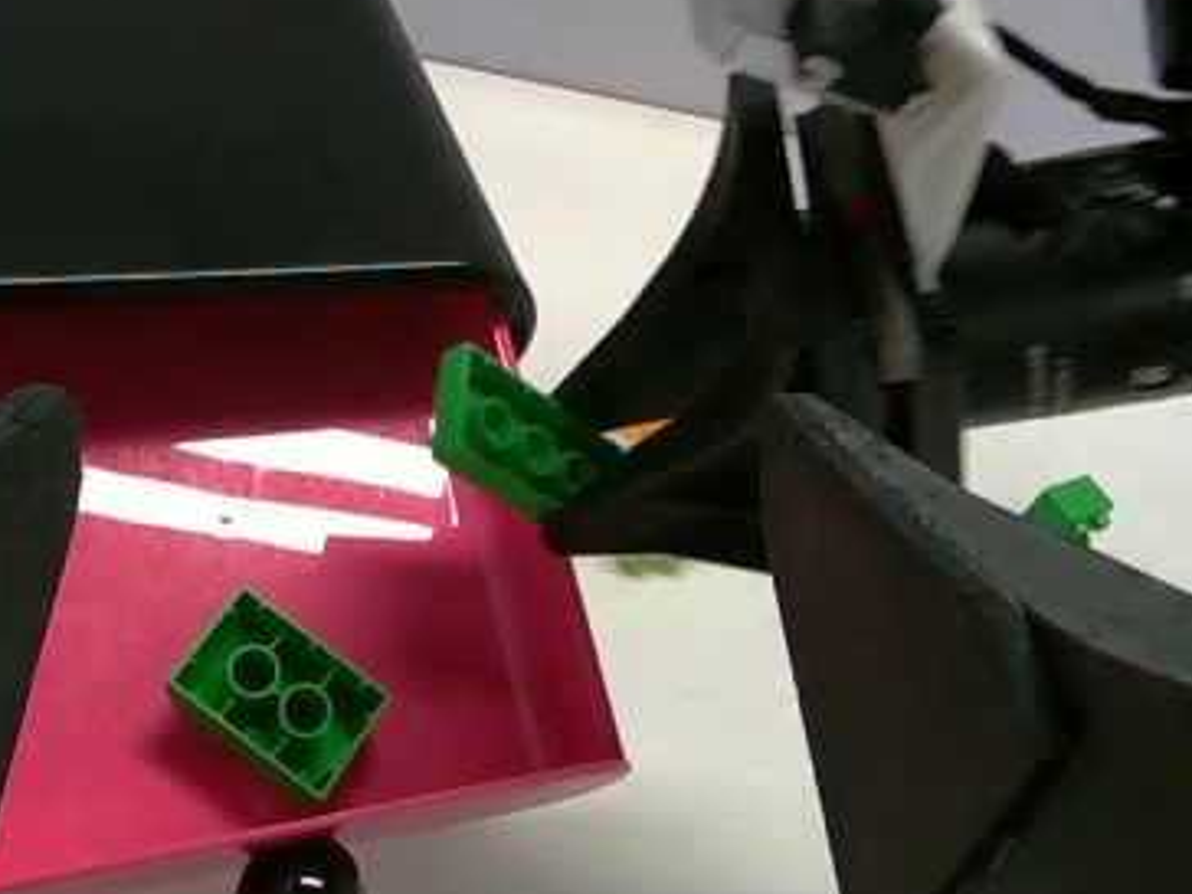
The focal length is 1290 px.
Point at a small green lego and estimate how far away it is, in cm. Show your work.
Location: (263, 686)
Edge pixels: (201, 640), (355, 752)
Size in the image = √((355 − 201)² + (752 − 640)²) = 190 px
Actual size ≈ 4.8 cm
Depth = focal length × actual size / size in the image = 1290 × 4.8 / 190 = 32.6 cm
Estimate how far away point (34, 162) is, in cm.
35.4
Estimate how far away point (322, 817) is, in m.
0.286
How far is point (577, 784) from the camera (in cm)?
32.8
